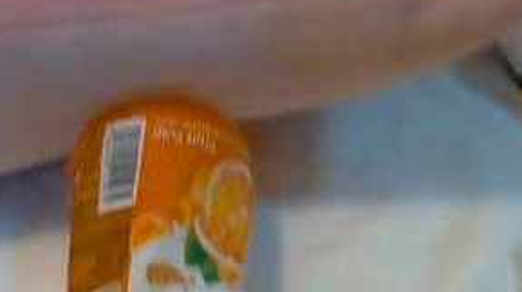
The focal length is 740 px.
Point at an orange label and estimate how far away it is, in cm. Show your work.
Position in the image: (159, 168)
Endpoints: (69, 261), (245, 260)
Size in pixels = √((245 - 69)² + (261 - 260)²) = 176 px
True size ≈ 4.6 cm
Distance = focal length × true size / size in pixels = 740 × 4.6 / 176 = 19.3 cm
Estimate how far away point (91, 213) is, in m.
0.192
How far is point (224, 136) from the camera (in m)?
0.207
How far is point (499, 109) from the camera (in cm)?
26.4
